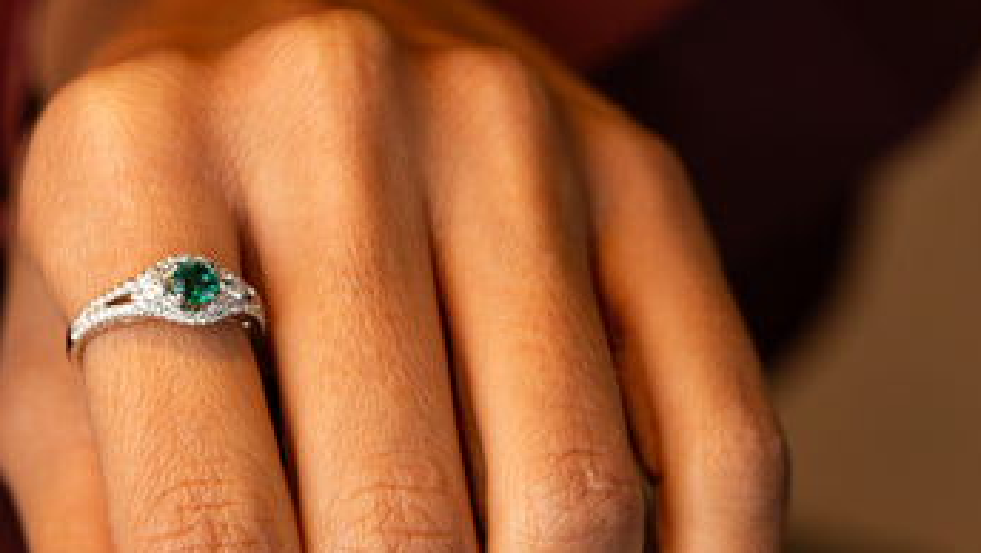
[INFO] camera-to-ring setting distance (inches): 10
